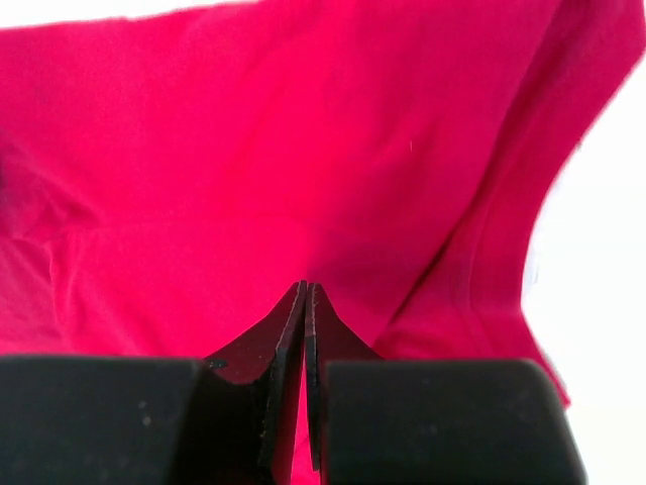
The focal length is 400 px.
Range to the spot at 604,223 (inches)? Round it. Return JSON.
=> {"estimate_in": 5}
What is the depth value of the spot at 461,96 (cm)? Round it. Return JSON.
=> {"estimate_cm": 13}
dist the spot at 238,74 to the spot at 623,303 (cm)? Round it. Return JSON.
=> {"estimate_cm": 17}
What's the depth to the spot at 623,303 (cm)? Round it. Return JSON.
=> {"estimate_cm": 14}
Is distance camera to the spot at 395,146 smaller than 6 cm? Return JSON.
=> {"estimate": false}
